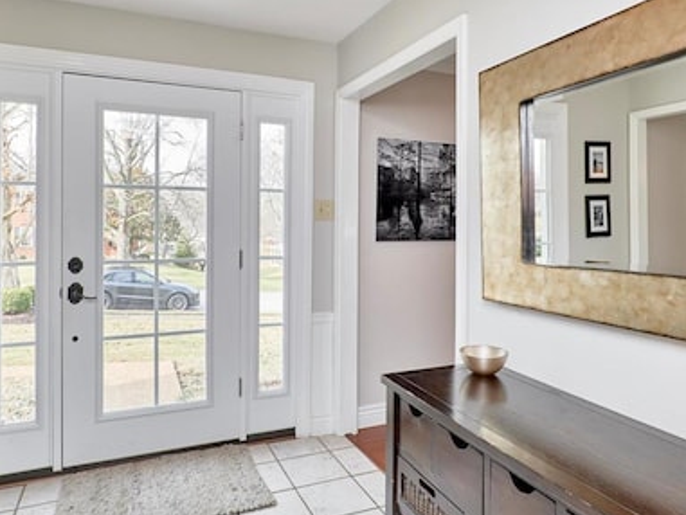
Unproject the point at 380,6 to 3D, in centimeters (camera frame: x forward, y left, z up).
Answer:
(265, -20, 131)

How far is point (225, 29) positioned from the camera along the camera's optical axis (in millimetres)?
2986

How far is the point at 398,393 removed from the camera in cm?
169

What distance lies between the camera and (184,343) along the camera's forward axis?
119 inches

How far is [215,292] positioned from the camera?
306 cm

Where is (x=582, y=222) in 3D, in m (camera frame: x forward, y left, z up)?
(1.57, -0.72, 0.11)

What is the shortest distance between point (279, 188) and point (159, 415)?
4.78 feet

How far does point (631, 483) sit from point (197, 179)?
2.53 m

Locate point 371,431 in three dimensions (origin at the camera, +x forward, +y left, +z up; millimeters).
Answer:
(3446, -184, -1098)

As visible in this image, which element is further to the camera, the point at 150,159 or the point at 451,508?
the point at 150,159

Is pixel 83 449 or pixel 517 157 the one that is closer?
pixel 517 157

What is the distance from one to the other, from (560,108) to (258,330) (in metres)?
2.17

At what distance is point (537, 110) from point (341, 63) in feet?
5.94

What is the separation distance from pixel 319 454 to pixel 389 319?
0.93 meters

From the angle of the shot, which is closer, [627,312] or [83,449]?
[627,312]

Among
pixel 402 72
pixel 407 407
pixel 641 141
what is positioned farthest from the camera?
pixel 402 72

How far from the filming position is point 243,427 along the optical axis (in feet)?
10.5

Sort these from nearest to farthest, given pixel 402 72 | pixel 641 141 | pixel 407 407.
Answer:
pixel 641 141
pixel 407 407
pixel 402 72

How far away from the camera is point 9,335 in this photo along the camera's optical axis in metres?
2.68

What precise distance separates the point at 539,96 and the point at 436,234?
193 cm

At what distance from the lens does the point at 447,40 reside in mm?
2142

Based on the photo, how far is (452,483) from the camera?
57.5 inches

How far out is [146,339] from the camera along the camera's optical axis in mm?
2954
